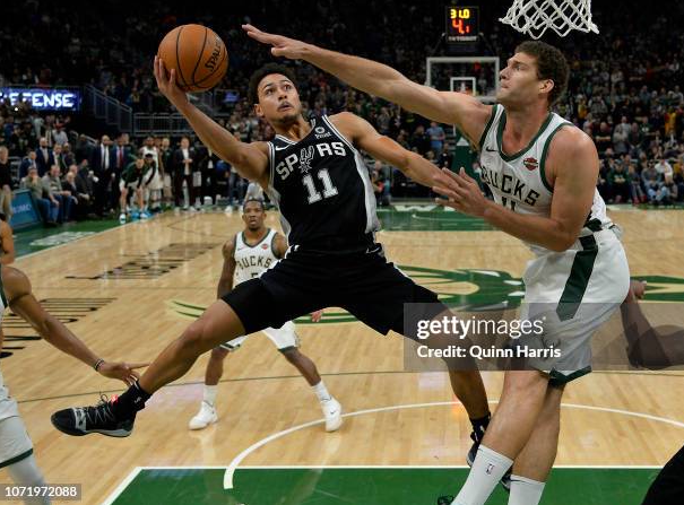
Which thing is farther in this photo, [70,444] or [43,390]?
[43,390]

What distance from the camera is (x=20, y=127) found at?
20713 mm

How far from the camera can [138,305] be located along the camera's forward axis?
37.8 feet

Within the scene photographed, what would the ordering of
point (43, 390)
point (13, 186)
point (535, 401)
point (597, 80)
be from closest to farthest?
1. point (535, 401)
2. point (43, 390)
3. point (13, 186)
4. point (597, 80)

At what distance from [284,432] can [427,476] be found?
4.48 ft

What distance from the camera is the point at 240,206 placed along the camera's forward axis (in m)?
23.7

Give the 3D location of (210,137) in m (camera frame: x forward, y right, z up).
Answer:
(4.46, -0.64, 0.56)

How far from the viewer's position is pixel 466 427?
687cm

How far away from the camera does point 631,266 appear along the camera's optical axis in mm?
13870

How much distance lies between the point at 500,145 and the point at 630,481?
275 cm

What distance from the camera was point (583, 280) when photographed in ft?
13.6

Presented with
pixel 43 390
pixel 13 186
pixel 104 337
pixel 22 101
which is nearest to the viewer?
pixel 43 390

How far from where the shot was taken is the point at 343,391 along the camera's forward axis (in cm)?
787

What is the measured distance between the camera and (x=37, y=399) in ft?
25.2

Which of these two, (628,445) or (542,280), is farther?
(628,445)

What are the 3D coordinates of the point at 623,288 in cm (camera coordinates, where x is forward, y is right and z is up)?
(424, 130, -17)

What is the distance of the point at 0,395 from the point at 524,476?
2.37 m

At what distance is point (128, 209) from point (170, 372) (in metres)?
17.7

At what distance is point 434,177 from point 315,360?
17.1 feet

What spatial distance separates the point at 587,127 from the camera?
24877mm

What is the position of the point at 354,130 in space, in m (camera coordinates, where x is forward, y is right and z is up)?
(4.91, 0.07, 0.65)

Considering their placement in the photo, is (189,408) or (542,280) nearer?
(542,280)

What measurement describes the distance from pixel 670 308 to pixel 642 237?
6.70 meters
